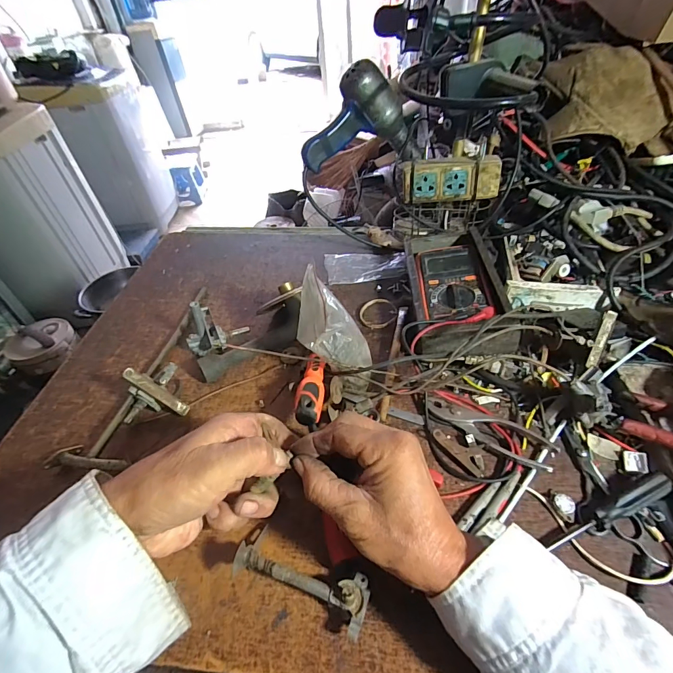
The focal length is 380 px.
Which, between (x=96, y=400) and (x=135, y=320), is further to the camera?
(x=135, y=320)

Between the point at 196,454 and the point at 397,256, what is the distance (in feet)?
1.55

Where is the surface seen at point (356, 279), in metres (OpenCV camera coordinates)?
(0.031, -0.087, 0.591)

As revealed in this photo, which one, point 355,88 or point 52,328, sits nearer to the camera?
point 355,88

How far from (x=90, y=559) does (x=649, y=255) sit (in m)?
0.68

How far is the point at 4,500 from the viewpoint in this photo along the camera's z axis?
364mm

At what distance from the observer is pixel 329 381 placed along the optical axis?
0.40 metres

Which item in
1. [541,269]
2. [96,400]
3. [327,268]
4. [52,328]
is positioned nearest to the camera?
[96,400]

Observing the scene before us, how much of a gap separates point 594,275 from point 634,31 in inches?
15.94

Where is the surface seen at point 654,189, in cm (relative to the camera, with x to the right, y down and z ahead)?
(46.2, -21.3, 55.7)

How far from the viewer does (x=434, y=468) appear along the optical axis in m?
0.37

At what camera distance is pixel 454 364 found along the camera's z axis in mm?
451

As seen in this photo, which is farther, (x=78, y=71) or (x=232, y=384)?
(x=78, y=71)

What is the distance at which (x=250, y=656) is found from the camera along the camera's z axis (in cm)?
27.6

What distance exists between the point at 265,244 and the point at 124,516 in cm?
52.7

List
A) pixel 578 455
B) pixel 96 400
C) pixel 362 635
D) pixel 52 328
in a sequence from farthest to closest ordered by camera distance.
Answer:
pixel 52 328 > pixel 96 400 > pixel 578 455 > pixel 362 635

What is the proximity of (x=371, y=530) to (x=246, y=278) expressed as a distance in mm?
451

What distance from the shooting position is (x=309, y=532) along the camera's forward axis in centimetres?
33.5

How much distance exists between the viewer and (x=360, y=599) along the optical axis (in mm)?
278

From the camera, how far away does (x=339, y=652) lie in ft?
0.91

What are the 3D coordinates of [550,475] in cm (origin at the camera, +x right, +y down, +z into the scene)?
(20.3, 13.2, 36.4)

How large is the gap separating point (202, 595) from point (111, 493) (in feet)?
0.44

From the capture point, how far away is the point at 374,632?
11.18 inches
